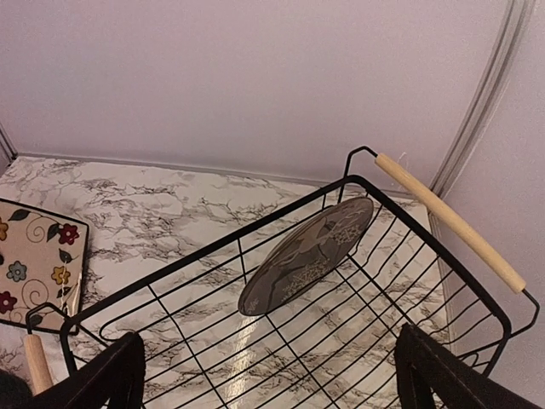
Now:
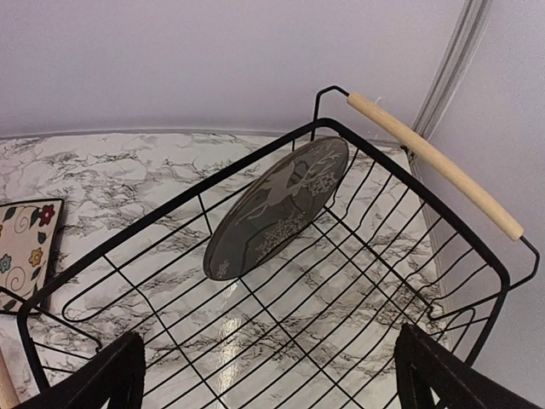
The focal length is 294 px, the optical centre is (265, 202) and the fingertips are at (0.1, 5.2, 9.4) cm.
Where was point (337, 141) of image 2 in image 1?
[364, 200]
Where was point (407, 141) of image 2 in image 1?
[426, 203]
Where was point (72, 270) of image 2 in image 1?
[116, 296]
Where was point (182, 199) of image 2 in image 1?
[224, 243]
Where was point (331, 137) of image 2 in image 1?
[359, 197]
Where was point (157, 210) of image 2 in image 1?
[200, 251]
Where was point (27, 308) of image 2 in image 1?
[68, 326]
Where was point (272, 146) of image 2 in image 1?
[305, 200]
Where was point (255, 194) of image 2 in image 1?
[290, 244]
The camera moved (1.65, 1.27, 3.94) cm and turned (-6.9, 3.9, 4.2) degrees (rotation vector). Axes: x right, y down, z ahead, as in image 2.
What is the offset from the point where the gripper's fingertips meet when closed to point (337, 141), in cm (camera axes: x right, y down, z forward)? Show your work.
In image 1: (364, 200)
Lens distortion: too large to triangulate
Depth by eye ≈ 29.5 cm
Right of the camera ≈ 7.5 cm
Down from the camera ≈ -6.4 cm
Offset = (right, down, depth) - fingertips = (7.5, -6.4, 29.5) - (0.1, 5.2, 9.4) = (7.4, -11.6, 20.1) cm
Would the fingertips close on that exact spot? no
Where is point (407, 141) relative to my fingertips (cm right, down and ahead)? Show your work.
In image 1: (426, 203)
Lens distortion: too large to triangulate
Depth by eye ≈ 28.3 cm
Right of the camera ≈ 15.1 cm
Down from the camera ≈ -6.4 cm
Offset = (right, down, depth) - fingertips = (15.1, -6.4, 28.3) - (0.1, 5.2, 9.4) = (15.0, -11.6, 18.9) cm
Would the fingertips close on that exact spot? no
